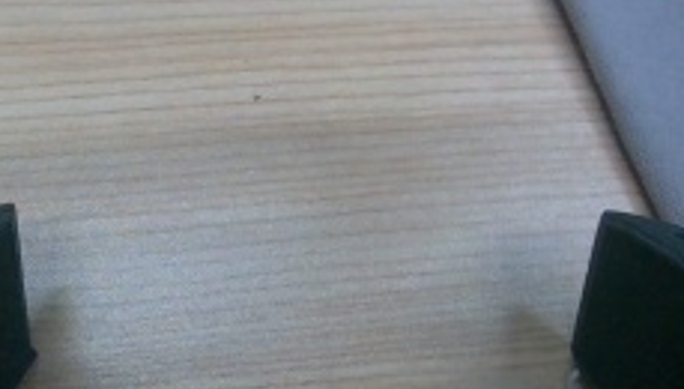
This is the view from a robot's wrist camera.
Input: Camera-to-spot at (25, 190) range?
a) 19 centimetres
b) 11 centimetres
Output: b
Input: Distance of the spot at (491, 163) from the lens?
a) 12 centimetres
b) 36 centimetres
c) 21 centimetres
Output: a
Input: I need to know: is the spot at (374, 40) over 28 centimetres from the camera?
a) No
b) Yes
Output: a
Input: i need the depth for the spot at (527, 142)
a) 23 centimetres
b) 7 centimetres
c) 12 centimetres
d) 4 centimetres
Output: c
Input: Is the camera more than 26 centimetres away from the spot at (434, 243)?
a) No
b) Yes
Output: a
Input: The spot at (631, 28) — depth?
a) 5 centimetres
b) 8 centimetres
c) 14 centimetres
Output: c
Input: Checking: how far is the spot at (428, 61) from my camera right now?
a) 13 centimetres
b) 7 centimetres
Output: a
